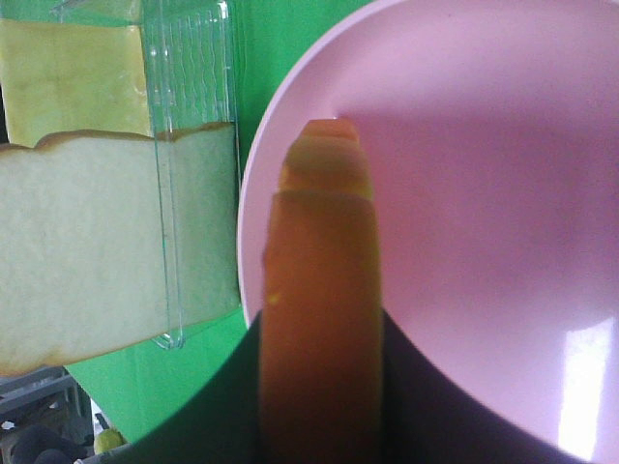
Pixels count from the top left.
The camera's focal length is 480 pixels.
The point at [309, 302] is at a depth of 6.7cm.
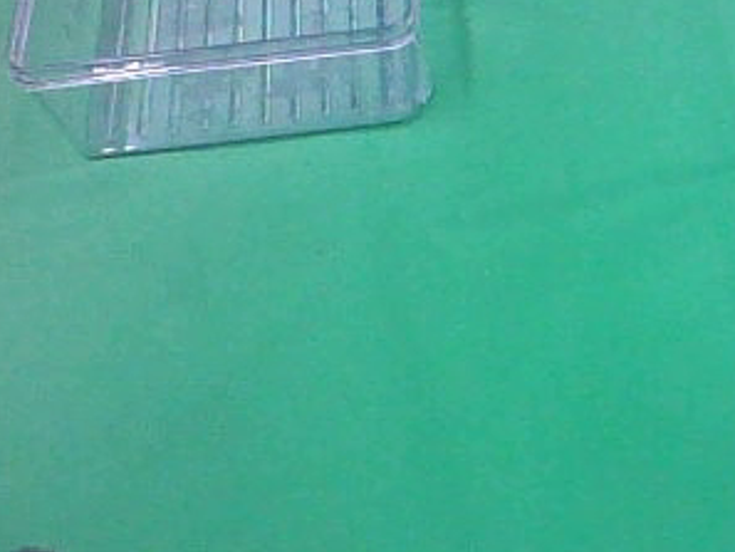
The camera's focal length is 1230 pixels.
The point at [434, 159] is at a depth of 41.7cm.
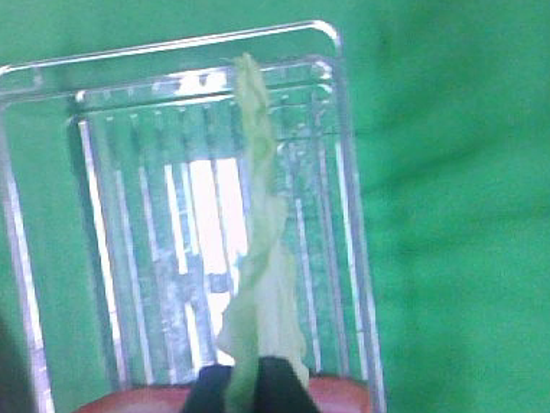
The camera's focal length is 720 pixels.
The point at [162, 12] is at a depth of 29.4cm.
